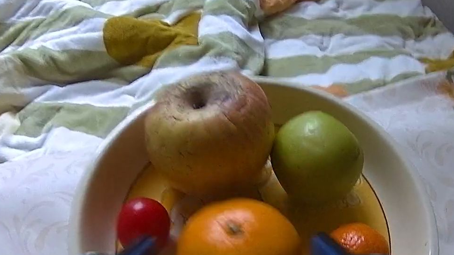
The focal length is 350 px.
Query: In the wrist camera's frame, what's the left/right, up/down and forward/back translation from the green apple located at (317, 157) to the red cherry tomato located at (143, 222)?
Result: Left by 8.6 cm, down by 3.2 cm, back by 0.9 cm.
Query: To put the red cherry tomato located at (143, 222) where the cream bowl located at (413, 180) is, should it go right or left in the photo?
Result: Right.
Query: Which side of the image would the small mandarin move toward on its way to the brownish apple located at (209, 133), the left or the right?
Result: Left.
